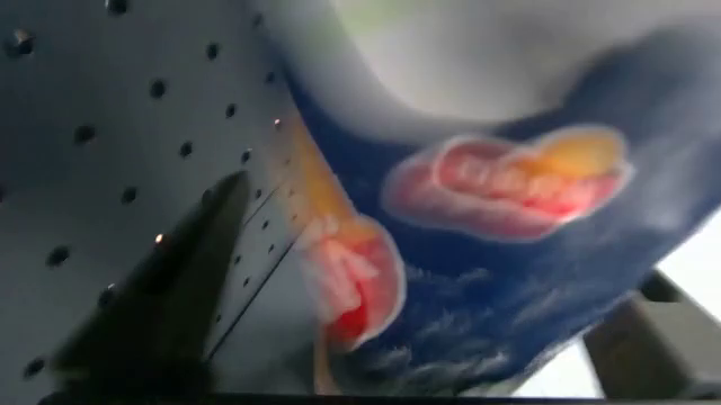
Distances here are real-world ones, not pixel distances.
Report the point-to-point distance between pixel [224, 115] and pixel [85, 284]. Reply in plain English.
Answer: Going straight from pixel [224, 115] to pixel [85, 284] covers 7.8 cm.
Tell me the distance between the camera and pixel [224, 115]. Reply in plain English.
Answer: Measured from the camera, pixel [224, 115] is 15.0 cm away.
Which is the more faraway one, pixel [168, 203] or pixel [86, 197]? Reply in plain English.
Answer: Looking at pixel [168, 203] and pixel [86, 197], the one further back is pixel [168, 203].
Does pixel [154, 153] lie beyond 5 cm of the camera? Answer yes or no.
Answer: Yes
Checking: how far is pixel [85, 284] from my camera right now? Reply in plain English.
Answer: The camera sees pixel [85, 284] at a depth of 11.5 cm.
